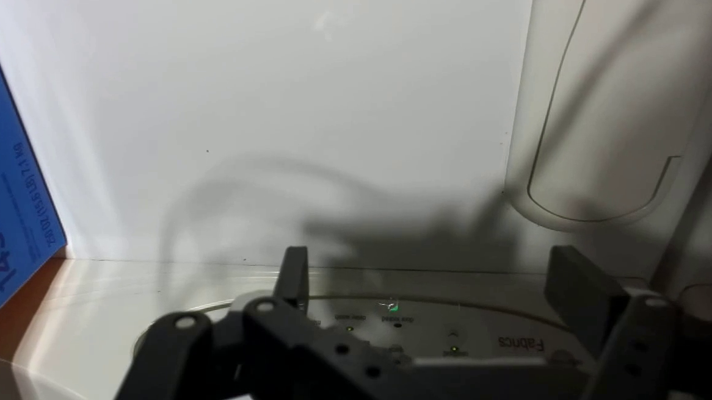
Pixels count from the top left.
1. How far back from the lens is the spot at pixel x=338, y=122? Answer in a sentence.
The spot at pixel x=338, y=122 sits about 31.1 cm away.
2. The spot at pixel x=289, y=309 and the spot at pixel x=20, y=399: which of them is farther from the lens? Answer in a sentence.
The spot at pixel x=20, y=399 is farther.
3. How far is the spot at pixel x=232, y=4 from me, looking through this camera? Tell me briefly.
Estimated at 27.4 cm.
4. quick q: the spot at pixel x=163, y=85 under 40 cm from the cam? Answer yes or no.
yes
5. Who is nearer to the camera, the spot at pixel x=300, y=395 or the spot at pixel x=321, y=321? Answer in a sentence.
The spot at pixel x=300, y=395 sits closer.
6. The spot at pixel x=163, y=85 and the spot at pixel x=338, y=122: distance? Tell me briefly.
Approximately 12.0 cm.
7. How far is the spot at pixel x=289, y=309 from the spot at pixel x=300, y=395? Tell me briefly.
Roughly 2.2 cm.
